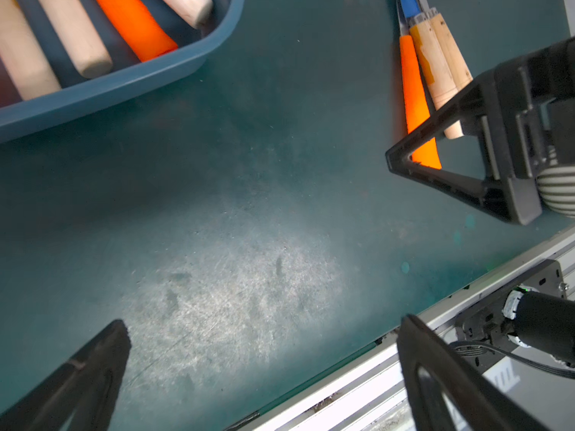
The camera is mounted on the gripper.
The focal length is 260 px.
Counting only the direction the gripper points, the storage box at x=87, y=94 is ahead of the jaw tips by 0.085 metres.
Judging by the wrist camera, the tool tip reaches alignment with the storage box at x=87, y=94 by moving up.
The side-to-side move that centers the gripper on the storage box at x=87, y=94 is 0.090 metres to the left.
